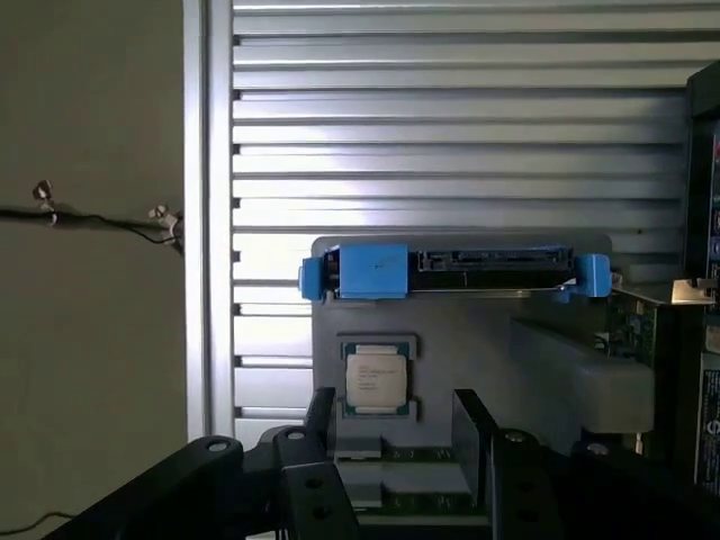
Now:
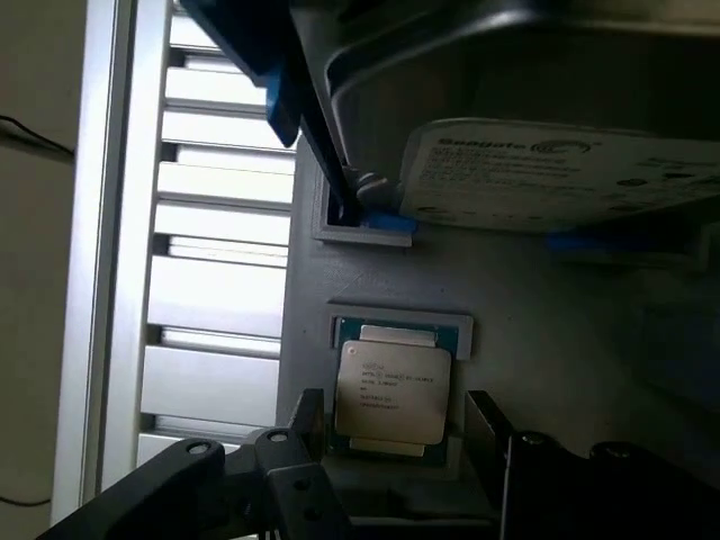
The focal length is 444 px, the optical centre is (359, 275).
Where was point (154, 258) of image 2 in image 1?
[235, 317]
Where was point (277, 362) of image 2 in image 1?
[311, 370]
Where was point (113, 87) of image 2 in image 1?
[202, 223]
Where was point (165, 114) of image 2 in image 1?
[233, 235]
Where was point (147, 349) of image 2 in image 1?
[236, 370]
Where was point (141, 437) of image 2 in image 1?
[236, 421]
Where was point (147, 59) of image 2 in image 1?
[220, 205]
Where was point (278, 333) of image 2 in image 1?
[310, 353]
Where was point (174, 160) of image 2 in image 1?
[240, 260]
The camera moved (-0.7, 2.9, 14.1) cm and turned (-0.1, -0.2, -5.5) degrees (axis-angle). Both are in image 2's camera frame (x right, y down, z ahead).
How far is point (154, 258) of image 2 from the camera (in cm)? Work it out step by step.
Match in image 1: (235, 317)
Lens distortion: small
With the camera's turn undone = (235, 317) rotated by (0.1, 0.2, 5.5) degrees = (233, 304)
Shift in x = 233 − 154 = 79 px
Pixels from centre = 233 − 359 = -126 px
Depth = (focal length × move right − pixels from centre × move ahead) / shift = (444 × (-0.7) − (-126) × 14.1) / 79 = (-310.8 − (-1776.6)) / 79 = 1465.8 / 79 = 18.6 cm
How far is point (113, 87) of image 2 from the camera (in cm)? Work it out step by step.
Match in image 1: (202, 223)
Lens distortion: small
With the camera's turn undone = (202, 223) rotated by (0.1, 0.2, 5.5) degrees = (209, 208)
Shift in y = 208 − 87 = 121 px
Pixels from centre = 208 − 275 = -67 px
Depth = (focal length × move down − pixels from centre × move ahead) / shift = (444 × 2.9 − (-67) × 14.1) / 121 = (1287.6 − (-944.7)) / 121 = 2232.3 / 121 = 18.4 cm
